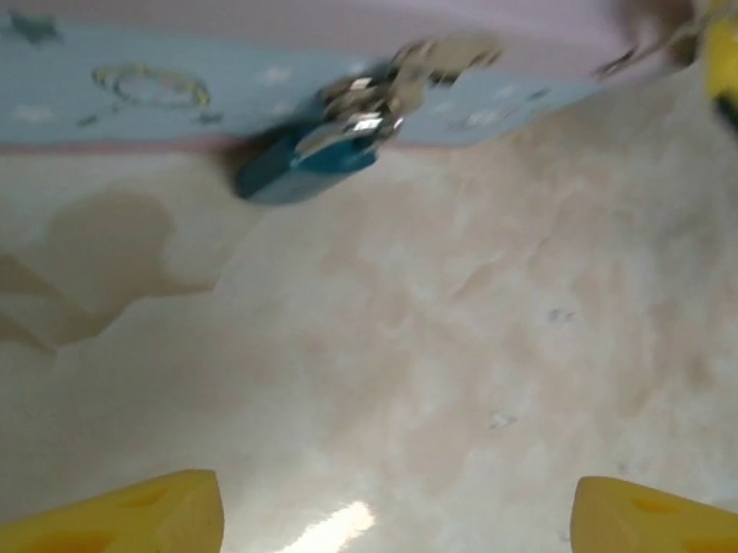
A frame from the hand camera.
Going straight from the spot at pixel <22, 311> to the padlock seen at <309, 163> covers 63 millimetres.
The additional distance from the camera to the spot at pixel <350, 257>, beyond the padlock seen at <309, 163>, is 35 millimetres.
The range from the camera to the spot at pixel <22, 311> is 110 millimetres.
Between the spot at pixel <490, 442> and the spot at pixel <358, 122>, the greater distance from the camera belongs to the spot at pixel <490, 442>.
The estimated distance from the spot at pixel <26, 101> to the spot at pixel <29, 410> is 56 millimetres.
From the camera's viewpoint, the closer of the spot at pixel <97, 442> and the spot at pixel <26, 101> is the spot at pixel <26, 101>.
